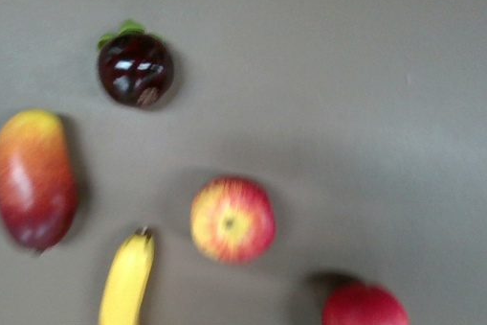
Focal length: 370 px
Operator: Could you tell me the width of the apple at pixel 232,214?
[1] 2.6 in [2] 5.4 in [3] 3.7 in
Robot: [1]
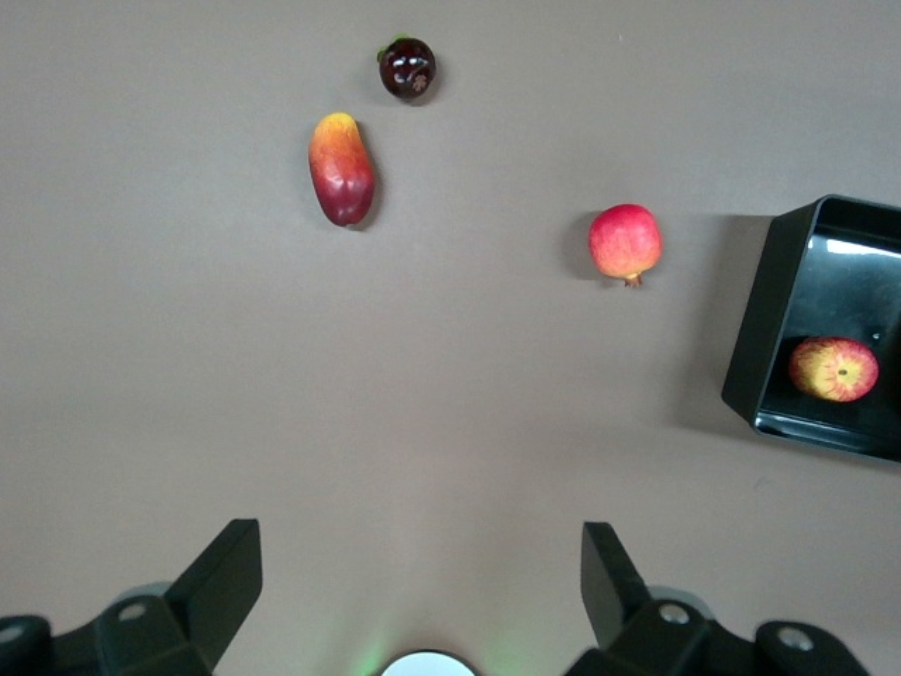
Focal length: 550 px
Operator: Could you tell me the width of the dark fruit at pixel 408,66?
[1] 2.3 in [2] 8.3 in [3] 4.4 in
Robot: [1]
